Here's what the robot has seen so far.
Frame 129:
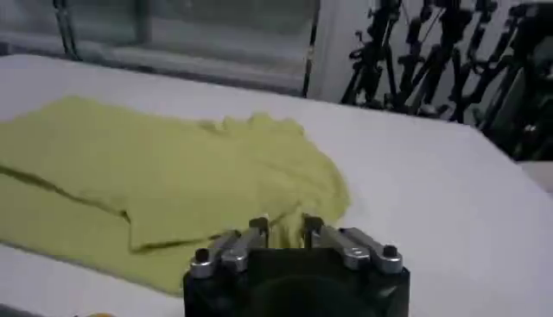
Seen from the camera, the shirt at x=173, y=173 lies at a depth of 36.1 centimetres.
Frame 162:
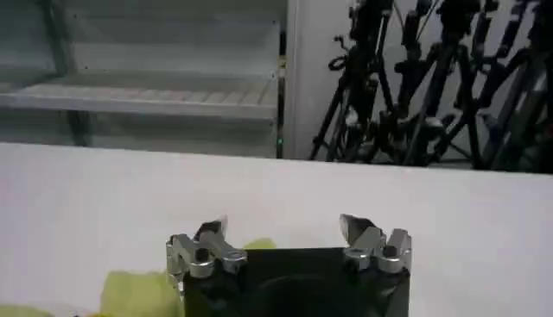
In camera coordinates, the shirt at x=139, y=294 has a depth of 20.8 centimetres.
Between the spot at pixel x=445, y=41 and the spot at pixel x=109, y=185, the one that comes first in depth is the spot at pixel x=109, y=185.
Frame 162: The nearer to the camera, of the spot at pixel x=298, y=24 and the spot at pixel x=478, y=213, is the spot at pixel x=478, y=213.
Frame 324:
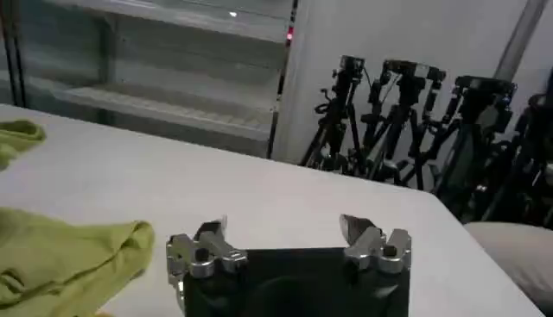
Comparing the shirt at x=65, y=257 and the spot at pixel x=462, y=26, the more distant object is the spot at pixel x=462, y=26.
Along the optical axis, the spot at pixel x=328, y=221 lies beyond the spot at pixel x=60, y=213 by 9.9 centimetres.
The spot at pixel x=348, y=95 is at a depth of 100.5 centimetres.
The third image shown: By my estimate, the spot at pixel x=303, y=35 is 139.2 centimetres from the camera.
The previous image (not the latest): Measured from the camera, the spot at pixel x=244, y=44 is 108.9 centimetres away.
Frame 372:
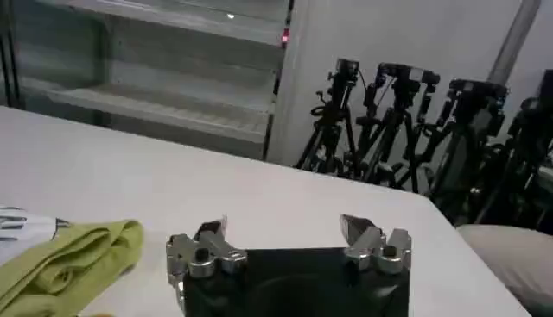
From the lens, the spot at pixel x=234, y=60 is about 136.5 centimetres away.
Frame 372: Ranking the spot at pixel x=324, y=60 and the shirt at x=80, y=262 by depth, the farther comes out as the spot at pixel x=324, y=60.
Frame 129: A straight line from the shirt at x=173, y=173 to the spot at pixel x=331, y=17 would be 131.4 centimetres long.
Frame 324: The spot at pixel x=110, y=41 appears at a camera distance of 138.5 centimetres.
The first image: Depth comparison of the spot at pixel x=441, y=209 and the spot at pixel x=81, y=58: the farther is the spot at pixel x=81, y=58.
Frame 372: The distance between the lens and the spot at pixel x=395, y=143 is 130.3 centimetres.
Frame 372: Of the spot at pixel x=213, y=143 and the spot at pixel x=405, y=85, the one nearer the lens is the spot at pixel x=405, y=85.
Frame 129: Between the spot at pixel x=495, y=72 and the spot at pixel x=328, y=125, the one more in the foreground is the spot at pixel x=328, y=125.
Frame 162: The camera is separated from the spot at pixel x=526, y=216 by 30.4 centimetres.
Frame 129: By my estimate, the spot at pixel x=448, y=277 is 26.2 centimetres from the camera.
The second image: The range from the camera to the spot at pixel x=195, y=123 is 121.4 centimetres.
